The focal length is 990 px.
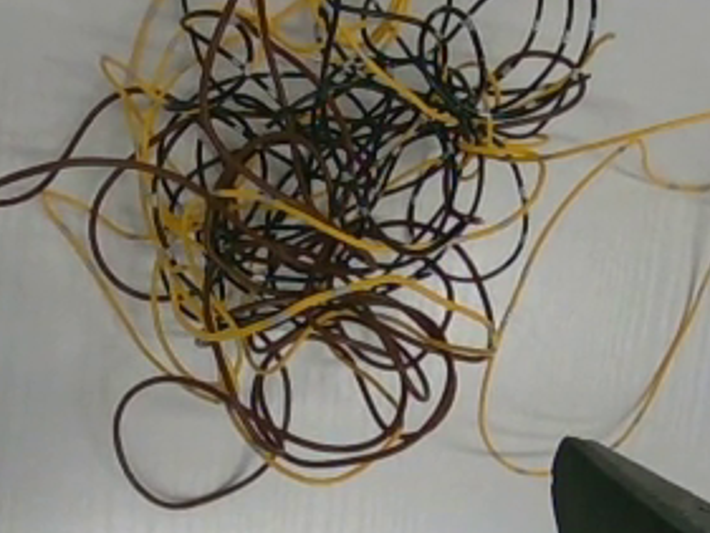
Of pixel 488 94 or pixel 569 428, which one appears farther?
pixel 569 428

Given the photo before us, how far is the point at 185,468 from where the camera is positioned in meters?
0.29

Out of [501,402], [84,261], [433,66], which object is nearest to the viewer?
[84,261]

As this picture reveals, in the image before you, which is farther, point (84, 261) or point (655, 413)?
point (655, 413)

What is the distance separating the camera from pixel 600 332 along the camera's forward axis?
1.080 feet

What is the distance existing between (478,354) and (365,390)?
0.04 metres

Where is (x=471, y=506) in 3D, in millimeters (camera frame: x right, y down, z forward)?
(36, 78, 319)

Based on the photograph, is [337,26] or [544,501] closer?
[337,26]

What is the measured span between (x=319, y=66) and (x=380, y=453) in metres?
0.11

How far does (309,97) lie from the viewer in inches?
11.14

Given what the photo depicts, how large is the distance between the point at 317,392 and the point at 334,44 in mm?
103

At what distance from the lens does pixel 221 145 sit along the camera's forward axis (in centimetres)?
27.4

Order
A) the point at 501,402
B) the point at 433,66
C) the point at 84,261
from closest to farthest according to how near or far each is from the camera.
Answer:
the point at 84,261
the point at 433,66
the point at 501,402

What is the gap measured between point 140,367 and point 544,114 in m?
0.14

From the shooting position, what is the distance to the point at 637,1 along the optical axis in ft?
1.07

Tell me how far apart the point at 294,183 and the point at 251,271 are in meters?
0.03

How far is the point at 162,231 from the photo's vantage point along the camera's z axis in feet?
0.90

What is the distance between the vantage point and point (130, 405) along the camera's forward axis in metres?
0.28

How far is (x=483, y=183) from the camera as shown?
0.31 metres

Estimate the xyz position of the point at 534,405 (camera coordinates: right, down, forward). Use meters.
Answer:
(0.056, 0.046, 0.323)

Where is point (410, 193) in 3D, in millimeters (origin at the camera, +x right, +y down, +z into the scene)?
(14, -21, 304)

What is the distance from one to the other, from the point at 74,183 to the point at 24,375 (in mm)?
56

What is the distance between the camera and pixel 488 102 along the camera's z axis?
0.30m
